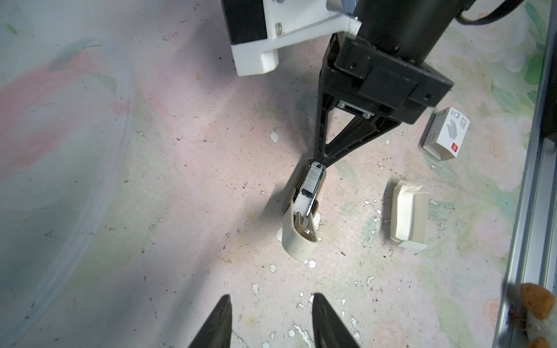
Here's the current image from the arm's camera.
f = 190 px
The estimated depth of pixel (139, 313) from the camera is 17.0 centimetres.
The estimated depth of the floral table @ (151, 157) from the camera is 19.4 centimetres.
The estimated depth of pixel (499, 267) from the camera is 22.6 centimetres.
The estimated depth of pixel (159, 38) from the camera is 21.9 centimetres.
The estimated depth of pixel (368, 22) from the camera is 11.3 centimetres.
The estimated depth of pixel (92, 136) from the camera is 19.1 centimetres.
